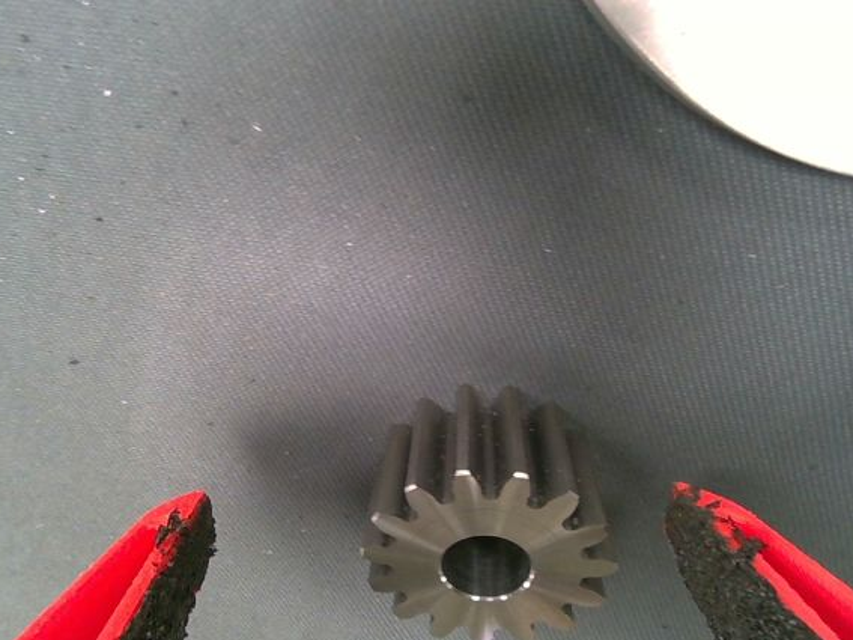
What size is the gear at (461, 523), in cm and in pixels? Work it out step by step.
True size ≈ 3.9 cm
Endpoints: (363, 549), (594, 488)
Apparent size = √((594 - 363)² + (549 - 488)²) = 239 px
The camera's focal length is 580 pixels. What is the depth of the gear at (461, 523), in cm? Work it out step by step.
Depth = focal length · true size / apparent size = 580 · 3.9 / 239 = 9.5 cm
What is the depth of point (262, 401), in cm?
11.2
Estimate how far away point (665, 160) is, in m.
0.08
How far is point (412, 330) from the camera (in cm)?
10.1
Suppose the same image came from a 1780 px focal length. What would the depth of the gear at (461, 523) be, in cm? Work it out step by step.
Depth = focal length · true size / apparent size = 1780 · 3.9 / 239 = 29.0 cm
